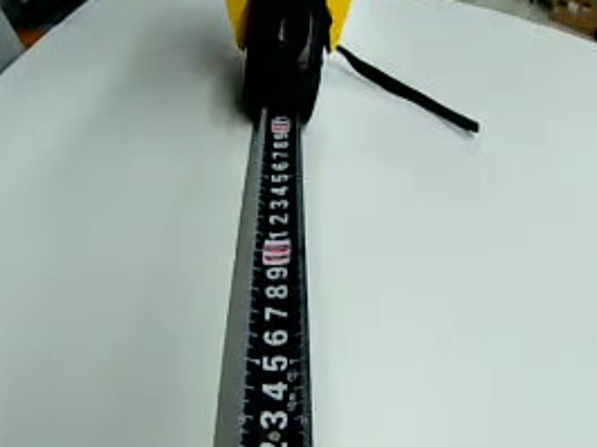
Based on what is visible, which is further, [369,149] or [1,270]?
[369,149]

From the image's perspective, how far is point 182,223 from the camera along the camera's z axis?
0.218 metres

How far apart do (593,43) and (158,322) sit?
2.711 feet

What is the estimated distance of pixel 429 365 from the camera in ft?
0.574

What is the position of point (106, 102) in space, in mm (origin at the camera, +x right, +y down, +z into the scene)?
(-129, -85, 298)

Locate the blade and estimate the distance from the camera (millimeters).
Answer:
[277, 349], 154 millimeters

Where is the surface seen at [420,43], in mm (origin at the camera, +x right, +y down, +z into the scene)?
(123, -184, 449)

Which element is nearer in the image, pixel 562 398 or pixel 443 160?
pixel 562 398

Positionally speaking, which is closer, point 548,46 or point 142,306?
point 142,306

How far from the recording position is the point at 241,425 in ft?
0.426

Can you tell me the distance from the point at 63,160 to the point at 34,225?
5.4 cm

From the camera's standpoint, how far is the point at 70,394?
0.148 metres

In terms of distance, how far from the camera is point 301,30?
0.871 ft

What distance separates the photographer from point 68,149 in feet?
0.839

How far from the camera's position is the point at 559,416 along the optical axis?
0.161 metres

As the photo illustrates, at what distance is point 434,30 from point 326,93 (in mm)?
246

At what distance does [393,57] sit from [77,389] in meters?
0.371

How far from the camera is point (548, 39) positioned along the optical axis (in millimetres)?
586
